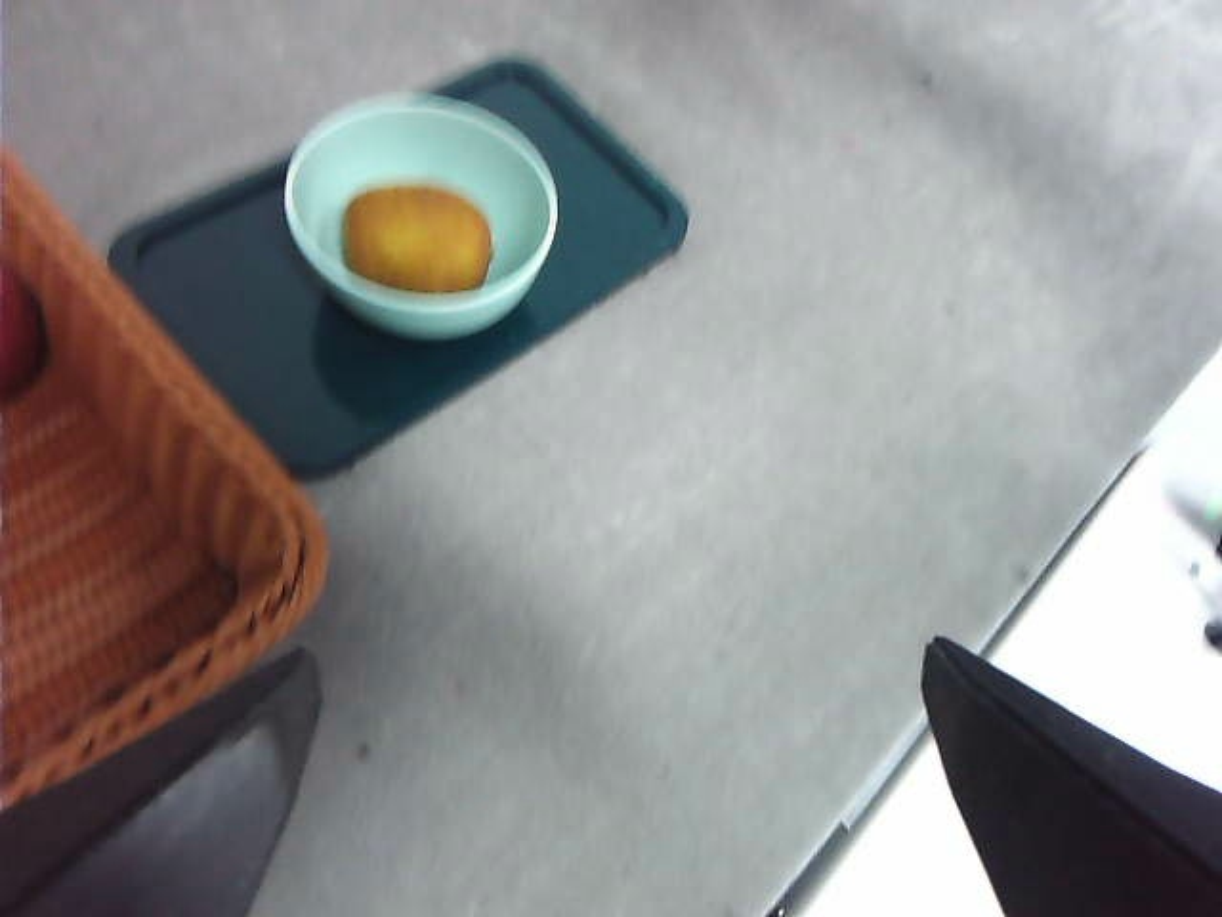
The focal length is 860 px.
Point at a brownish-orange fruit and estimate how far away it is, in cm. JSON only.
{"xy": [417, 235], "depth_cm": 39.9}
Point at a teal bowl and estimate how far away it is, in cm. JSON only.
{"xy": [319, 191], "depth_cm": 41.3}
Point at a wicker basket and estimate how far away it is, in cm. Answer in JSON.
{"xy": [115, 554], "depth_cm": 35.0}
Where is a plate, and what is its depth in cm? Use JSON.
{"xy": [210, 289], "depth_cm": 41.9}
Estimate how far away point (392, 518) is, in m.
0.39
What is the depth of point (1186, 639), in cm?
44.0
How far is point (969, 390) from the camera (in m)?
0.48
